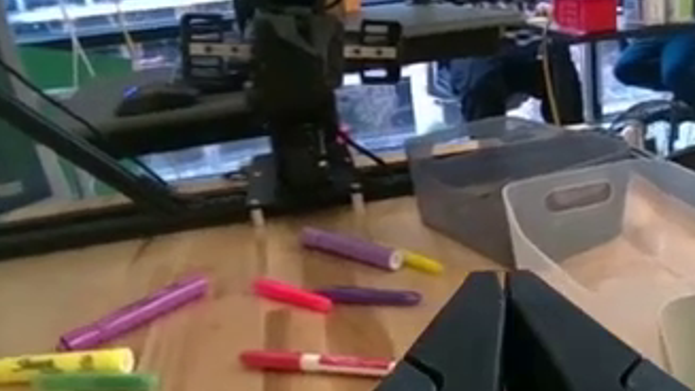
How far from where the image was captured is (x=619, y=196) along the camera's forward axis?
55.9 cm

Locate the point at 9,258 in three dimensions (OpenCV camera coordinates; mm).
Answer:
(-341, 64, 757)

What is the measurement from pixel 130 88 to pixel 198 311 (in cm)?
69.0

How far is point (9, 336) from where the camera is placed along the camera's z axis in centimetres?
58.0

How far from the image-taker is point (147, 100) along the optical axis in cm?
108.0

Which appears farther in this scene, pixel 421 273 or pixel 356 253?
pixel 356 253

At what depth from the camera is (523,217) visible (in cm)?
52.1

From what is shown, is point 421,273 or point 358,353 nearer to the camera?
point 358,353

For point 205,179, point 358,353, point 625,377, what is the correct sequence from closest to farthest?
point 625,377
point 358,353
point 205,179

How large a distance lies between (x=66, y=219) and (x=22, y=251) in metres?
0.05

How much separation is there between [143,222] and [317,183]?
18.6 centimetres

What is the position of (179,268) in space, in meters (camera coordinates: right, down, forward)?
(-0.153, 0.068, 0.671)

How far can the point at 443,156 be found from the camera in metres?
0.63

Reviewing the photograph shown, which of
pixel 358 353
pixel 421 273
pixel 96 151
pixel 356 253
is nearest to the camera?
pixel 358 353

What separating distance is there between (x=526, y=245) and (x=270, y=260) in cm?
26.5

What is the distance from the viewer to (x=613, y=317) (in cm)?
35.6

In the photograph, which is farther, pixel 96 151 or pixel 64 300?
pixel 96 151

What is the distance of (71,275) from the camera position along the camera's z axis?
69.2 cm

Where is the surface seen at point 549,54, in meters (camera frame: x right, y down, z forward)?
(0.737, -0.515, 2.436)

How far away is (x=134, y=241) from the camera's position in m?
0.76

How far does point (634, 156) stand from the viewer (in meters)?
0.59

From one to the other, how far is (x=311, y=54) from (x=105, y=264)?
0.31 meters

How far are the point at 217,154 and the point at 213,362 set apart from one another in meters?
0.64
